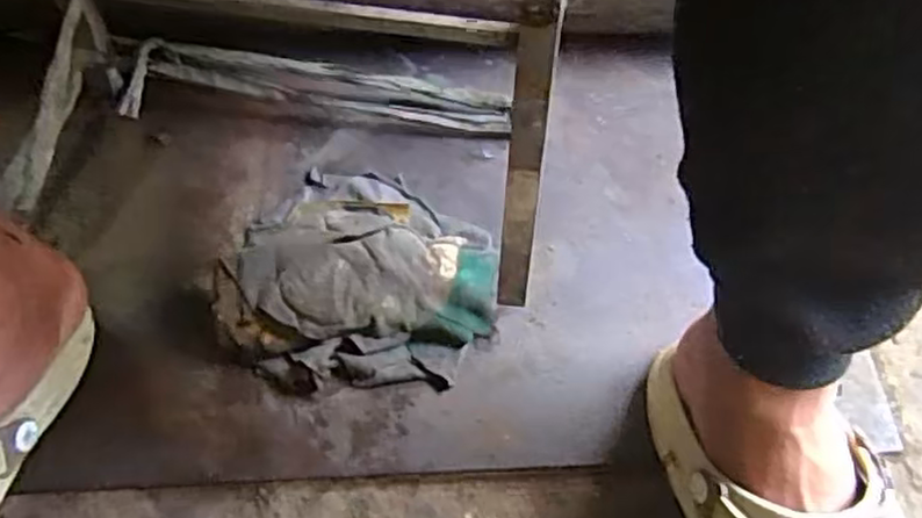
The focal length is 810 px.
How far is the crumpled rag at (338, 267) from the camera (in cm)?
53.1
